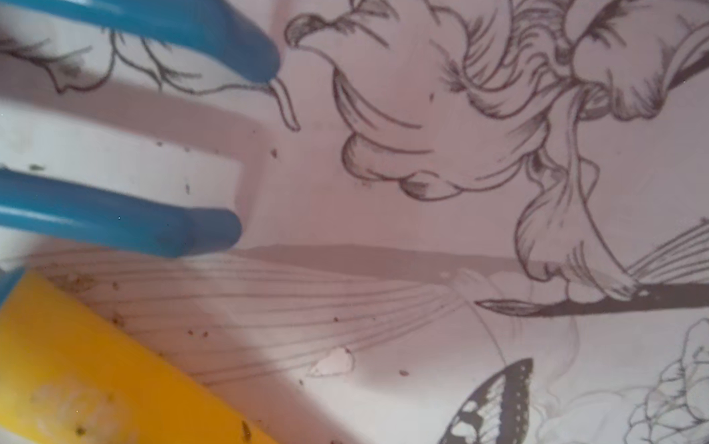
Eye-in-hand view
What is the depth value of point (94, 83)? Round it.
8 cm.

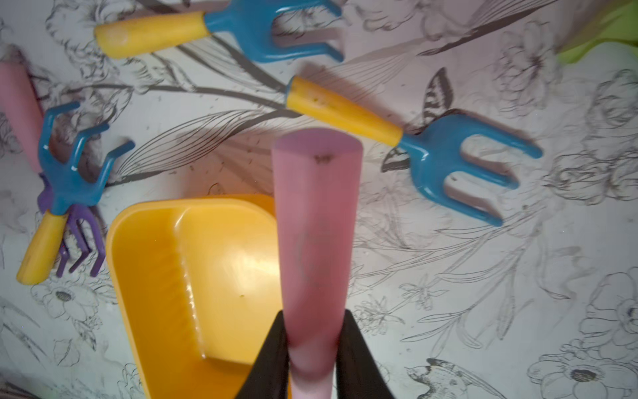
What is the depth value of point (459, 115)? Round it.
19 cm.

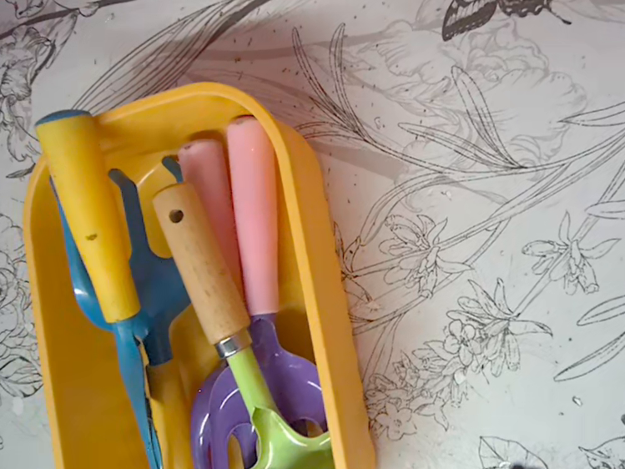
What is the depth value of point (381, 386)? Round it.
32 cm.

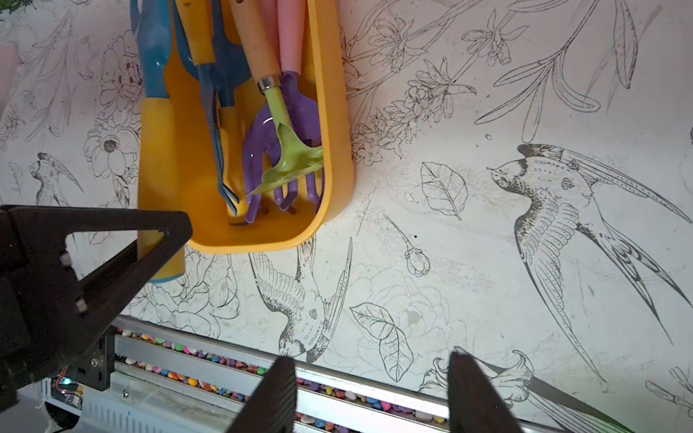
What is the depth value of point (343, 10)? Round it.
31 cm.

